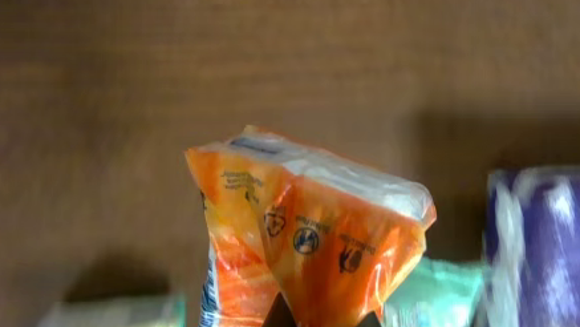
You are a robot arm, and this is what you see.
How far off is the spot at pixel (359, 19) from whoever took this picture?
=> 0.19 m.
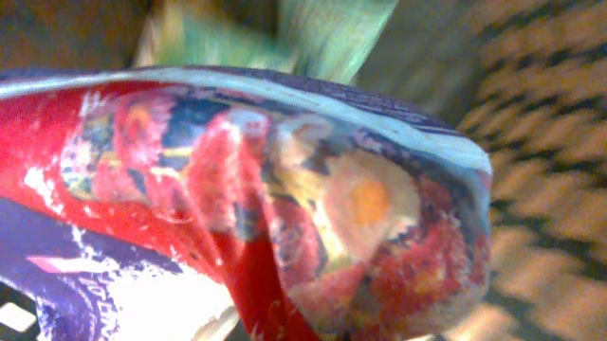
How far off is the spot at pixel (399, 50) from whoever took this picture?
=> 0.24 m.
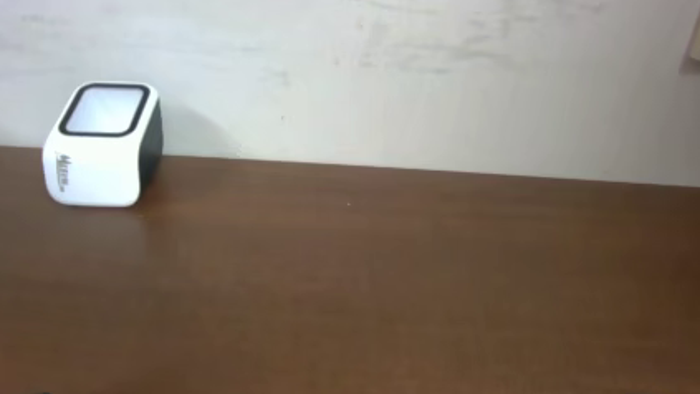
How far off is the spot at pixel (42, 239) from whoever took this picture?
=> 0.45 m.
